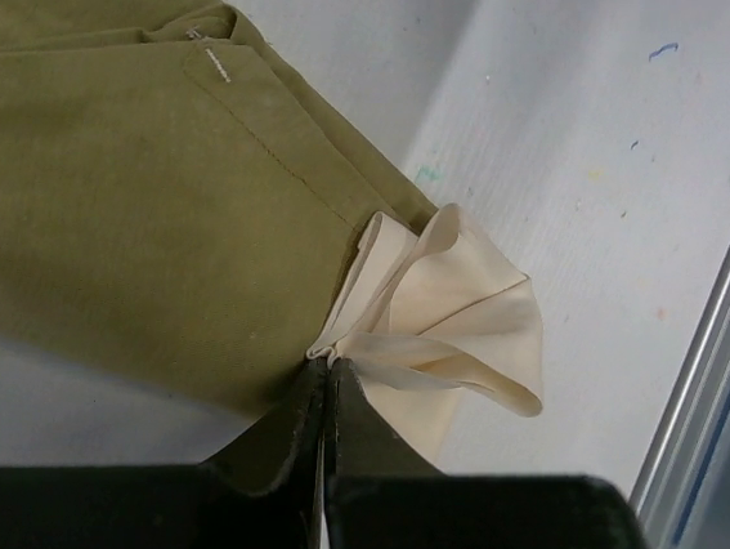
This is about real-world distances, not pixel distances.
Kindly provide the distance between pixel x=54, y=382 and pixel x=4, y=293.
about 2.4 centimeters
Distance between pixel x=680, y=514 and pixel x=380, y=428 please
about 32.6 centimeters
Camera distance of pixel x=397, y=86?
about 15.2 centimeters
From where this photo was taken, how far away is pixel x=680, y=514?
about 31.7 centimeters
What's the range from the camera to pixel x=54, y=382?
about 11.3 centimeters
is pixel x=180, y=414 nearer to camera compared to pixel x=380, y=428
nope
